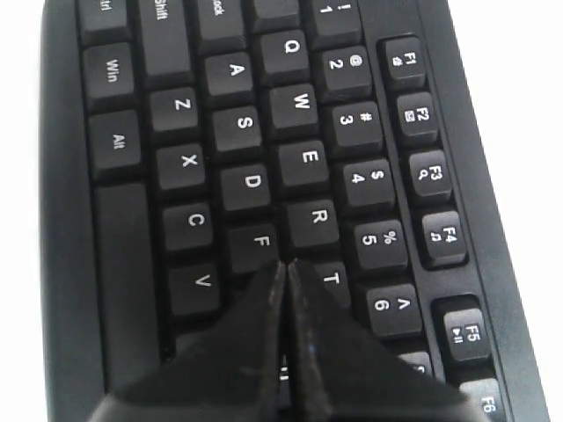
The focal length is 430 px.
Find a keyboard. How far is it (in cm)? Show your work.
Pixel: (225, 136)
Edge pixels: (41, 211), (497, 211)
Size in pixels = 497 - 41 = 456 px
Real size: about 14.3 cm
Depth = focal length * real size / size in pixels = 430 * 14.3 / 456 = 13.5 cm
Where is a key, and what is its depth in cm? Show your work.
Pixel: (108, 66)
Edge pixels: (105, 46), (112, 109)
Size in pixels = sqrt((112 - 105)^2 + (109 - 46)^2) = 63 px
Real size: about 2.2 cm
Depth = focal length * real size / size in pixels = 430 * 2.2 / 63 = 15.0 cm
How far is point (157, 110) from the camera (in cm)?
13.9
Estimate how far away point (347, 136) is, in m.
0.136
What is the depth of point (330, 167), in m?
0.137
